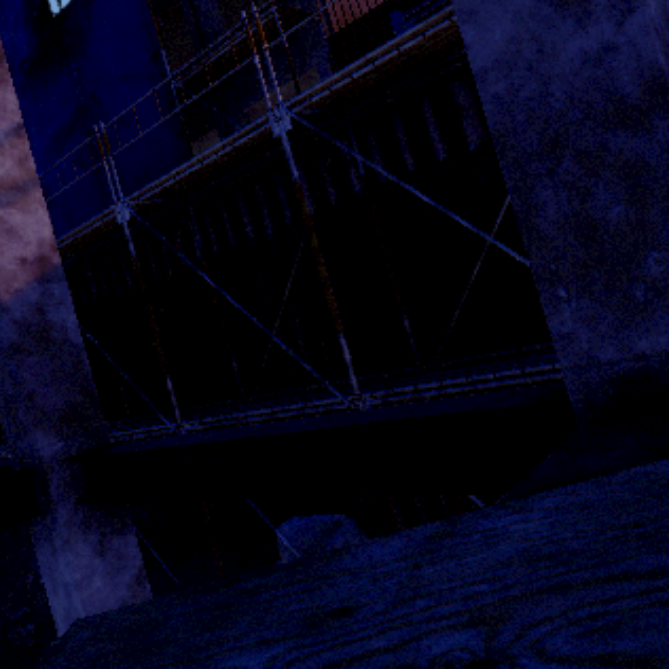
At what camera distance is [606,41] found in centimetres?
220

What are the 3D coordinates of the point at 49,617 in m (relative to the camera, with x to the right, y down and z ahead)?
(-5.11, 5.00, 12.37)

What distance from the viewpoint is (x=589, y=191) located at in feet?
7.71

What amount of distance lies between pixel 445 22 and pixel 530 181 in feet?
17.4

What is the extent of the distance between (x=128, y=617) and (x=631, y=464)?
1325mm

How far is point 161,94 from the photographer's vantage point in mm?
17322

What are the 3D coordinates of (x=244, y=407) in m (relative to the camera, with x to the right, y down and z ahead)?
(-1.53, 1.18, 11.47)

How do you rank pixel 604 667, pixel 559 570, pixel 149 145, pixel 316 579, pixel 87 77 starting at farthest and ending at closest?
pixel 87 77 > pixel 149 145 > pixel 316 579 > pixel 559 570 > pixel 604 667

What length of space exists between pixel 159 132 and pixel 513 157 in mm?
16820

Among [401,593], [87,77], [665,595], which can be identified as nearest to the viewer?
[665,595]

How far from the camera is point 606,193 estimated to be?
91.2 inches

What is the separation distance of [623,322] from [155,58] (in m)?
17.5

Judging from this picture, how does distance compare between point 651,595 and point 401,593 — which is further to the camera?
point 401,593

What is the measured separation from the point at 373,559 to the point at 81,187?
69.7ft

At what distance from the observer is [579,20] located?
2.24m

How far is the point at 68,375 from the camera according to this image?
5735 millimetres

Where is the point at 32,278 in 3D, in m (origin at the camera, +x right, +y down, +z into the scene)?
(-2.56, -0.49, 5.63)

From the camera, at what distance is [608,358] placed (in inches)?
96.2

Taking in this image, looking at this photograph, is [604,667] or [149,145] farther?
[149,145]

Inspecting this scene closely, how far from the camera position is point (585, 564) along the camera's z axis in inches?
51.4

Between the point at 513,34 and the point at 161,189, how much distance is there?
31.6ft

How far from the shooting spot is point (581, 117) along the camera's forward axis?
2307mm

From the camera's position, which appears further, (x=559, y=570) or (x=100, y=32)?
(x=100, y=32)
